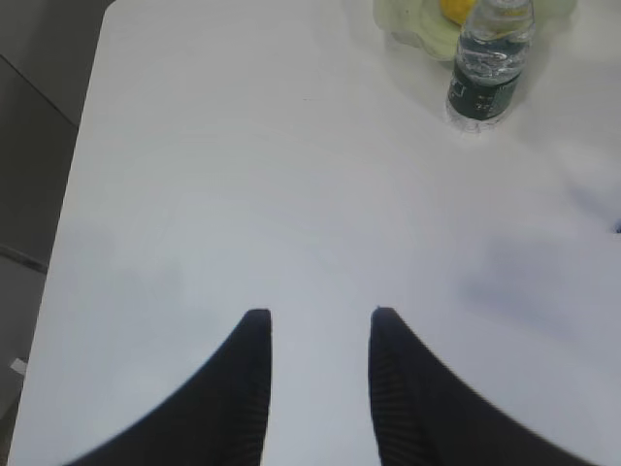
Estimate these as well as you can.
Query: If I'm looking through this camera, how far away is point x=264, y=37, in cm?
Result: Approx. 58.5 centimeters
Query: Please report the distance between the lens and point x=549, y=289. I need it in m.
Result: Approx. 0.421 meters
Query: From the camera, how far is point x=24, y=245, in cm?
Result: Approx. 106.3 centimeters
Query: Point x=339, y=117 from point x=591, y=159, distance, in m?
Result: Approx. 0.252 meters
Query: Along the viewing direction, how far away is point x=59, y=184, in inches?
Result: Approx. 47.0 inches
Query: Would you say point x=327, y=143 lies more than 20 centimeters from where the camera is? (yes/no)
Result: Yes
